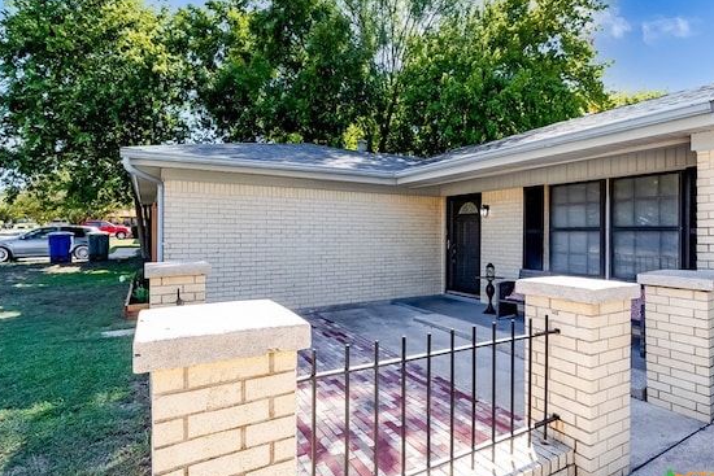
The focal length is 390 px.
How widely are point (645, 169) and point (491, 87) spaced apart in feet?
34.2

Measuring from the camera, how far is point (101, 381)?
13.5 feet

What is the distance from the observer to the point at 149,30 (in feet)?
49.6

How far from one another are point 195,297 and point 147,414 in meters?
1.11

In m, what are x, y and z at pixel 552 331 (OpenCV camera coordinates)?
(1.22, 0.58, 2.46)

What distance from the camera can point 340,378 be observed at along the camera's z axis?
169 inches

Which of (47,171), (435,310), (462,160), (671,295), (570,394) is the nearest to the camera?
(570,394)

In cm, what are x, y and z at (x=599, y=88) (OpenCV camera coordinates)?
(1086, -671, 1746)

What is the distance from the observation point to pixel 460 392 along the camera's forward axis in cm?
385

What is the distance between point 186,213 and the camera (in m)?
6.26

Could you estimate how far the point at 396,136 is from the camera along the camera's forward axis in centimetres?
1810

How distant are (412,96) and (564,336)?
1420 cm

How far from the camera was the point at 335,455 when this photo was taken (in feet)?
9.07

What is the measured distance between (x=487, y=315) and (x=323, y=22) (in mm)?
14347

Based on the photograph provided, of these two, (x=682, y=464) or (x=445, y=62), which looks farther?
(x=445, y=62)

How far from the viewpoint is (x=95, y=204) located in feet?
55.5

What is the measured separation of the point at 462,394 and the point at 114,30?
1671 cm

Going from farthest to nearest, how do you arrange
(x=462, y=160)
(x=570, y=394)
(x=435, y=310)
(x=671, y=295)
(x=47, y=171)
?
(x=47, y=171)
(x=435, y=310)
(x=462, y=160)
(x=671, y=295)
(x=570, y=394)

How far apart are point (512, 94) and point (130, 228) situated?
3439 cm

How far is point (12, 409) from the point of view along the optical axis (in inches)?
138

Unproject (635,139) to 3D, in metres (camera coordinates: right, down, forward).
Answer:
(3.06, -1.09, 4.29)

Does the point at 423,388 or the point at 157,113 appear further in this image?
the point at 157,113

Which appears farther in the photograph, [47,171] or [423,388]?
[47,171]
